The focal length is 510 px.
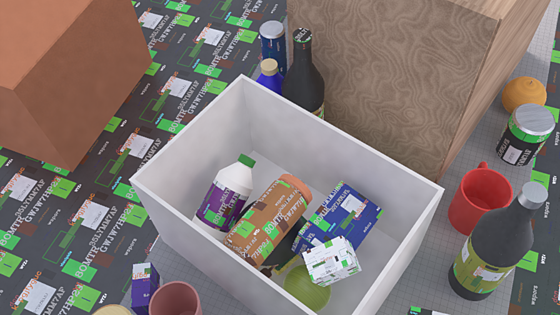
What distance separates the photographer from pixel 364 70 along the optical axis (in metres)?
0.855

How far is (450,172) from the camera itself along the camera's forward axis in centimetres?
100.0

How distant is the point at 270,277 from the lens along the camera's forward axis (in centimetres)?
86.1

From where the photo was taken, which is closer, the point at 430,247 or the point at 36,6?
the point at 430,247

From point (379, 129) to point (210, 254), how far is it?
39.2 cm

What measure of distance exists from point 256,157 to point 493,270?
48.8 centimetres

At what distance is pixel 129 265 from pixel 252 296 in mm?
952

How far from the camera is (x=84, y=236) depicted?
168.4 centimetres

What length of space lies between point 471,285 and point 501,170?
0.285 metres

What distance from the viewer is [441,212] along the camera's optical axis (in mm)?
953

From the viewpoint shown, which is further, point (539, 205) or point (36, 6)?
point (36, 6)

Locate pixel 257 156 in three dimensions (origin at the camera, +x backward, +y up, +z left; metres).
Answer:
(-1.038, 0.002, 0.046)

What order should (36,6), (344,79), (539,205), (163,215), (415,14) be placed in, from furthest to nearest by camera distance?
(36,6)
(344,79)
(163,215)
(415,14)
(539,205)

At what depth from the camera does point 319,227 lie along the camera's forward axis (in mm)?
800

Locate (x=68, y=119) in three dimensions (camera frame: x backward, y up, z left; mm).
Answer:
(-1716, 128, 706)

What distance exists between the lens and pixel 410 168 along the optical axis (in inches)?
38.27

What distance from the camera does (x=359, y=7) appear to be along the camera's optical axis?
0.761 m

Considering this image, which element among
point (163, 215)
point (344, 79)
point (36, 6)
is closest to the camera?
point (163, 215)

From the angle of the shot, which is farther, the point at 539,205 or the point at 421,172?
the point at 421,172

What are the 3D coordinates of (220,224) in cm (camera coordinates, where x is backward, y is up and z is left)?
(-86.7, -11.3, 10.1)

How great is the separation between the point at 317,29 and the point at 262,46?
24.6 centimetres

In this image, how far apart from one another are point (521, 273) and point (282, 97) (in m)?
1.107

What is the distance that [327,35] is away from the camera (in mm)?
852
